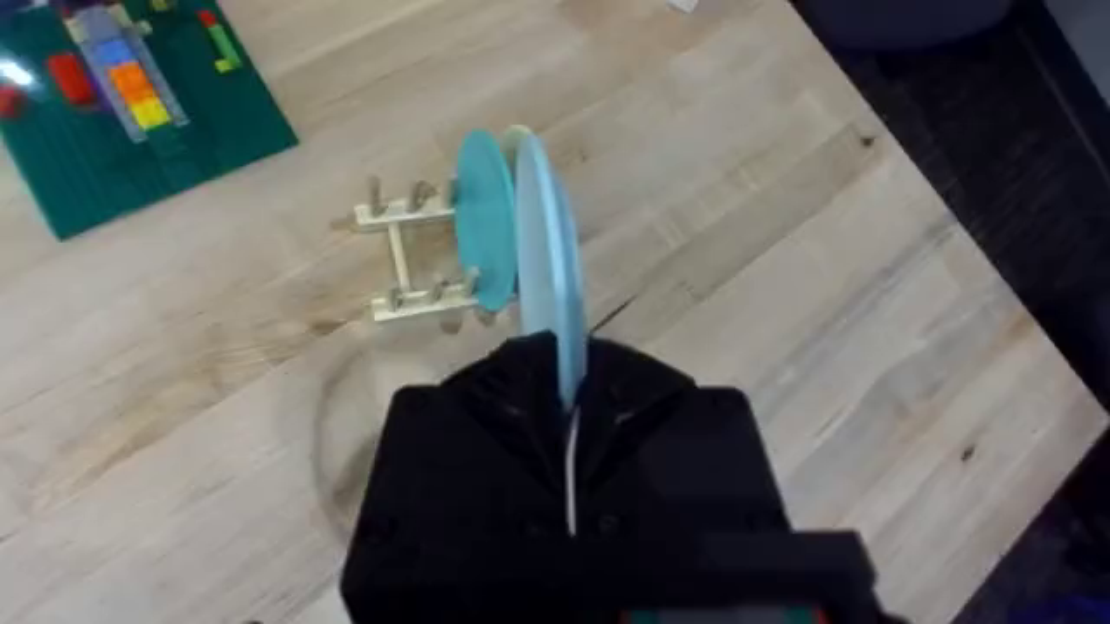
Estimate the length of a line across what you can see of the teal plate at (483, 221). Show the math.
Actual size ≈ 11.4 cm
Edge pixels: (479, 130), (488, 310)
Apparent size = √((488 - 479)² + (310 - 130)²) = 180 px
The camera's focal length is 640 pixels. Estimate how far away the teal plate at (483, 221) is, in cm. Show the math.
Depth = focal length · actual size / apparent size = 640 · 11.4 / 180 = 40.5 cm
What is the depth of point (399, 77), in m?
0.485
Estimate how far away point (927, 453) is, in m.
0.522
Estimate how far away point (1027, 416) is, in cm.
55.6
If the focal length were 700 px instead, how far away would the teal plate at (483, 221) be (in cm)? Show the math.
Depth = focal length · actual size / apparent size = 700 · 11.4 / 180 = 44.3 cm
